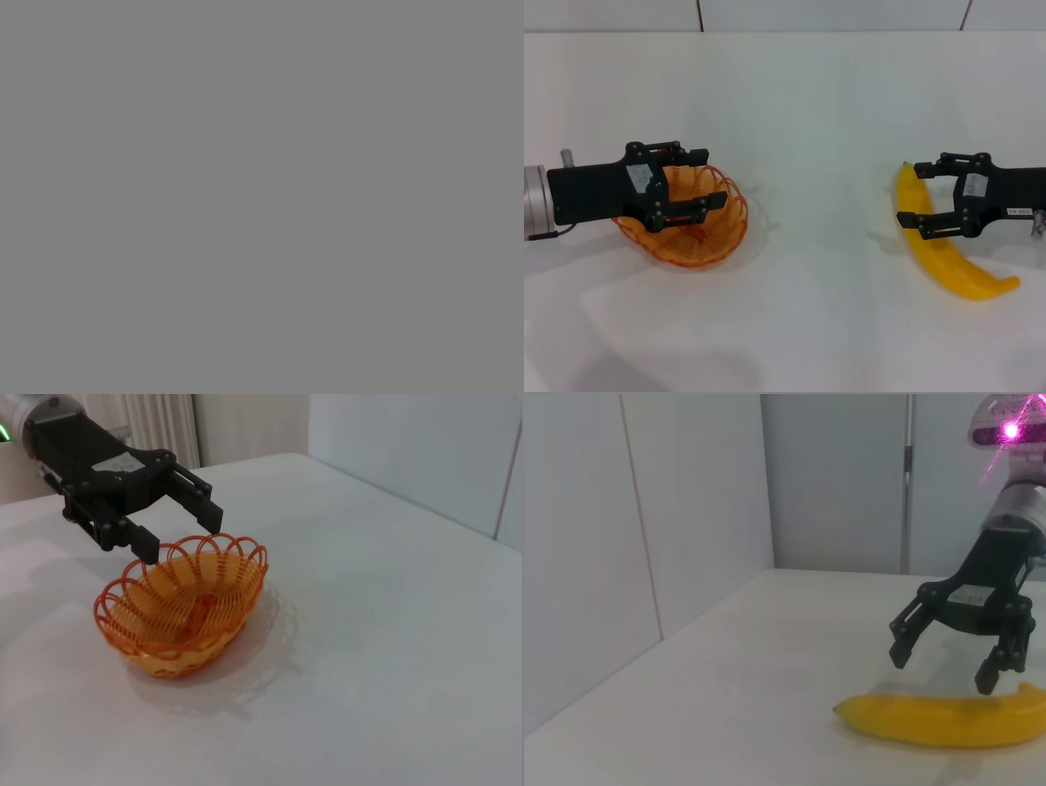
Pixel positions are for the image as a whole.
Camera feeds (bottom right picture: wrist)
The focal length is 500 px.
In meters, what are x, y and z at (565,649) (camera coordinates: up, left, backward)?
(-0.056, 0.209, -0.489)

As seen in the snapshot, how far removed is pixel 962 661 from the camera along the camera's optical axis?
1.729ft

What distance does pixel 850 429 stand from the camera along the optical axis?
2.656ft

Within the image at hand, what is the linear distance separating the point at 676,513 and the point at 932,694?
378mm

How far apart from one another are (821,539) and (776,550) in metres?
0.091

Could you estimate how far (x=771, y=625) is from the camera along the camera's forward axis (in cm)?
66.0

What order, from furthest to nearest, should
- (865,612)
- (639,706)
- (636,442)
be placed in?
(865,612) → (636,442) → (639,706)

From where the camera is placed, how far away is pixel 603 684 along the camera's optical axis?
0.541 m

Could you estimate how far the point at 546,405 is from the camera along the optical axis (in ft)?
1.471

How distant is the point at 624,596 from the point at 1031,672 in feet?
1.427

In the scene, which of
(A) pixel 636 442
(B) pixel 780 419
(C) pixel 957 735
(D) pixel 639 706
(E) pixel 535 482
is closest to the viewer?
(C) pixel 957 735

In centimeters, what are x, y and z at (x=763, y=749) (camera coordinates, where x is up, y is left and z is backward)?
(-13.0, 1.4, -41.3)

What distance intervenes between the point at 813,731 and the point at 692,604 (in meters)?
0.320

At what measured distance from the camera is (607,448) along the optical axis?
1.702ft

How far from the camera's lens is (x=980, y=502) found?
771 millimetres

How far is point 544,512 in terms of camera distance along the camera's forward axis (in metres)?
0.451

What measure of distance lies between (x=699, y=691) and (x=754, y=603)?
25.5 cm

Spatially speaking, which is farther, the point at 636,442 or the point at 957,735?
the point at 636,442

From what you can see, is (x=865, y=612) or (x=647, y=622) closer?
(x=647, y=622)

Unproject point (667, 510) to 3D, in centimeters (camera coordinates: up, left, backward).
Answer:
(10.2, 13.9, -62.0)

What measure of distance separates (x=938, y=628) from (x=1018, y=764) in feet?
0.827

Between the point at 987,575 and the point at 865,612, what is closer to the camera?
the point at 987,575

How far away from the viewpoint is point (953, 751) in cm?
39.2
